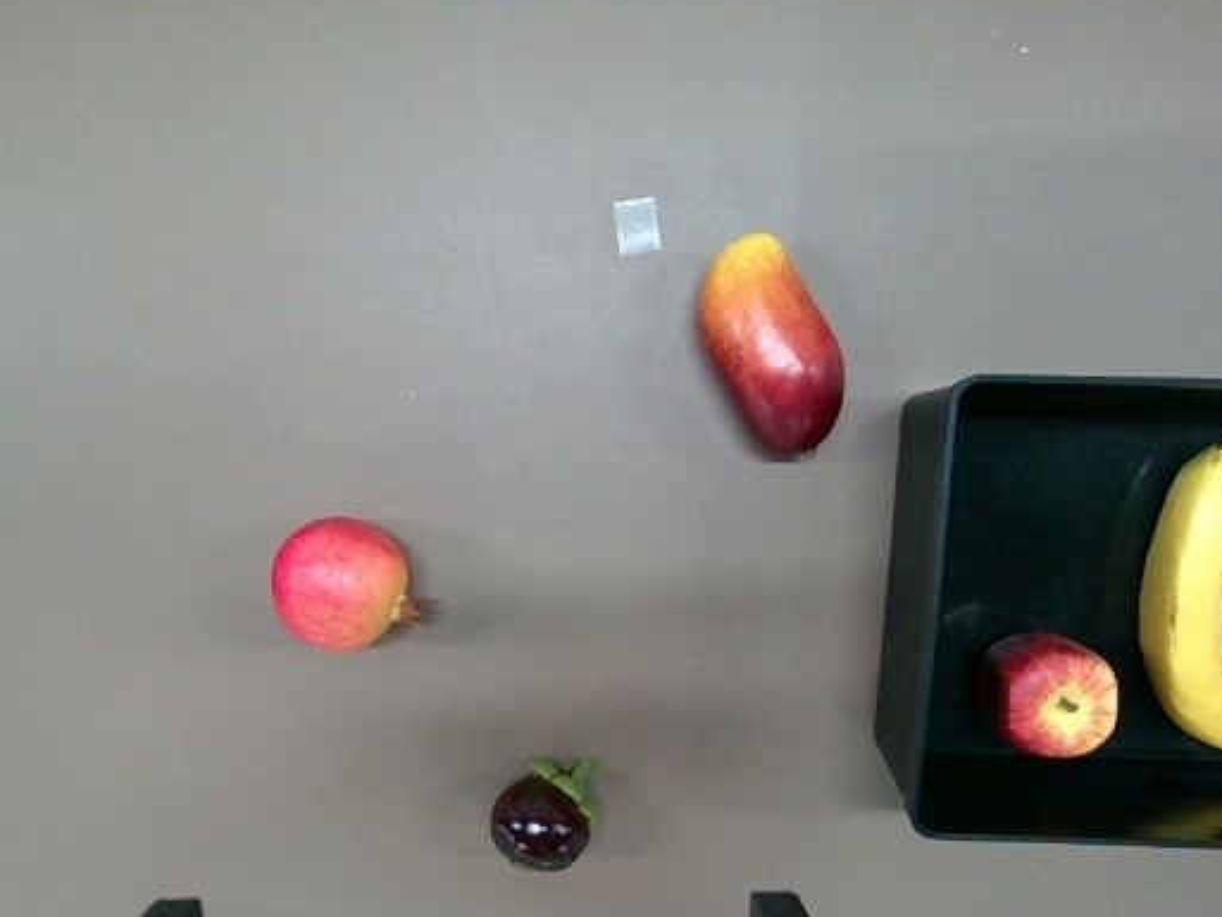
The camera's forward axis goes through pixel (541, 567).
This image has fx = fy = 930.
What would the coordinates of the long curved yellow banana be in the camera's reference frame (x right, y down, z forward), in centimeters?
Answer: (36.3, 0.4, 51.4)
With the camera at the origin and axes x right, y down, z forward, what are the coordinates of the apple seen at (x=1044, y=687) in centimeters?
Answer: (27.5, 6.5, 50.1)
